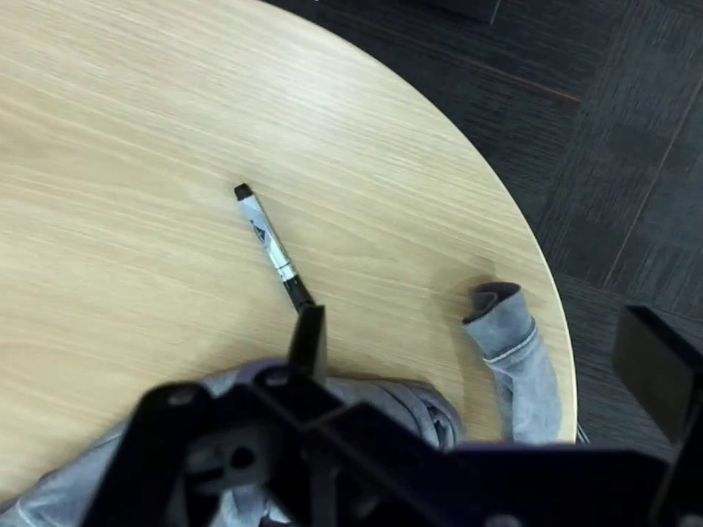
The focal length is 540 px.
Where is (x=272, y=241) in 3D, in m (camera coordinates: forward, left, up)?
(0.507, 0.074, 0.021)

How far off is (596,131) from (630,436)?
0.83 m

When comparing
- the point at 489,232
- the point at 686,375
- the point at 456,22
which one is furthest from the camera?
the point at 456,22

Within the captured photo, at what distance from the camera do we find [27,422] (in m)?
0.57

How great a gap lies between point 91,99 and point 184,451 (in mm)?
479

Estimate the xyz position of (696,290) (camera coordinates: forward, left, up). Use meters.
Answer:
(1.328, -0.868, -0.069)

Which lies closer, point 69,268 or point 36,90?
point 36,90

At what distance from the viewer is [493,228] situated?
0.51m

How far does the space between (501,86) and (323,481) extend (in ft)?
4.06

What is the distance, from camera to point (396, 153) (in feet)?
1.62

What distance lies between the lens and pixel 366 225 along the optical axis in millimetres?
510

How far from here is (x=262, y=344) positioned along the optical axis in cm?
54.5

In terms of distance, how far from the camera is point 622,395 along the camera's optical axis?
140.6 centimetres

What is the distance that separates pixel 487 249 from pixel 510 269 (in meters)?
0.03

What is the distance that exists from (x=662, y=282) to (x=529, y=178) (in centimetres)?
43.9

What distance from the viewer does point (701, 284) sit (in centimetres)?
132.4

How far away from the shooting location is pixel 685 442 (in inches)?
3.42

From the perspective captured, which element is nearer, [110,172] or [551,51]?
[110,172]

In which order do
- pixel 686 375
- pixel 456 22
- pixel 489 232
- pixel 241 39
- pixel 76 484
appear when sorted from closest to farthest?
pixel 686 375 < pixel 241 39 < pixel 489 232 < pixel 76 484 < pixel 456 22

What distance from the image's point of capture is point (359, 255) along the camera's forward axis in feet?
1.70

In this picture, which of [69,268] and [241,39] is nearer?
[241,39]

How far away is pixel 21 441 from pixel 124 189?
299 millimetres

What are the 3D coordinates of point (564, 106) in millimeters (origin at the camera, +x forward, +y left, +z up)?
(1214, -487, 359)
